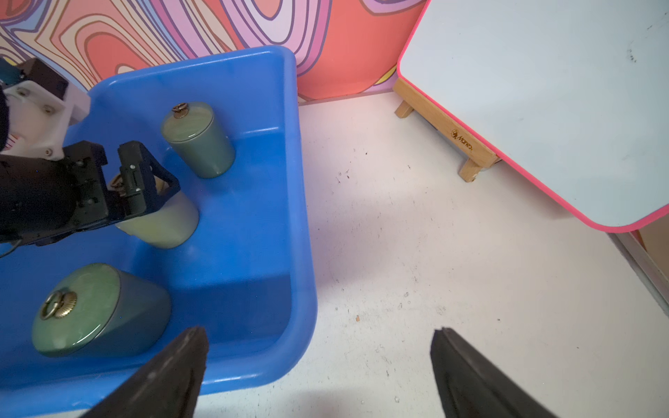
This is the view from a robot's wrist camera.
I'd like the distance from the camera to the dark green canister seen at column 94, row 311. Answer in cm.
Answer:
Maybe 21.7 centimetres.
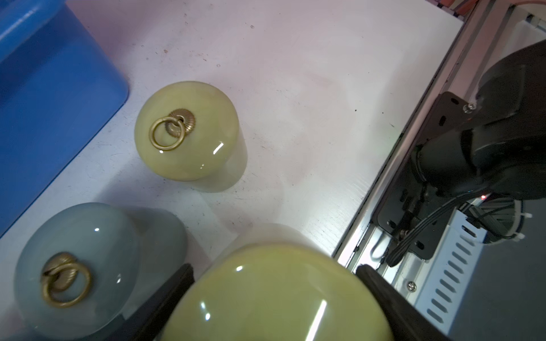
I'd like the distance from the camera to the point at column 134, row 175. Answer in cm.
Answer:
Maybe 22.5 centimetres.
